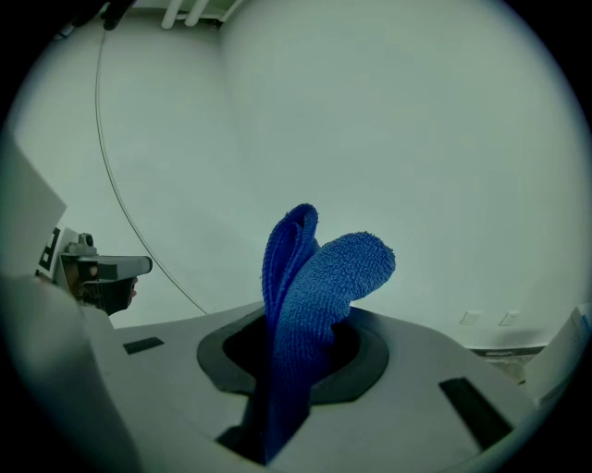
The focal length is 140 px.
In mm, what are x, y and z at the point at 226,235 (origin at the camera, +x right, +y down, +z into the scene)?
(-444, 4, 829)

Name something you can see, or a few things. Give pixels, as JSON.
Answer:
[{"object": "folded blue cloth", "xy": [310, 276]}]

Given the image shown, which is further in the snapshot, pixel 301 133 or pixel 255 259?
pixel 255 259

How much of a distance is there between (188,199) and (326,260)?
85.8 cm

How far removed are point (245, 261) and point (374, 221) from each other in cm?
82.8

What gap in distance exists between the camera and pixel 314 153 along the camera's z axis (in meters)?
0.566

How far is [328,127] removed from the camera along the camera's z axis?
1.555 feet

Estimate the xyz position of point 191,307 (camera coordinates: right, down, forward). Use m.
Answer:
(-0.613, 0.427, 0.653)

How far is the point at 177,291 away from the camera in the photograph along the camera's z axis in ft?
1.973

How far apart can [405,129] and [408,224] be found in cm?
33.0

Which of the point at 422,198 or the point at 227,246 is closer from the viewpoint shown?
the point at 422,198

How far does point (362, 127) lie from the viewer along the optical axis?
40.3cm

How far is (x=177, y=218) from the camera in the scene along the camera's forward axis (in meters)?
0.604

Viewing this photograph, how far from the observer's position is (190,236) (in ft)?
2.173

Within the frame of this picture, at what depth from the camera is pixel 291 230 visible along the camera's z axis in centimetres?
9.9

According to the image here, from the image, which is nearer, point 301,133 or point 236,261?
point 301,133

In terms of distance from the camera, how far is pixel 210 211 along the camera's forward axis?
0.744 meters

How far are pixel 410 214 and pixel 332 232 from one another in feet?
1.147
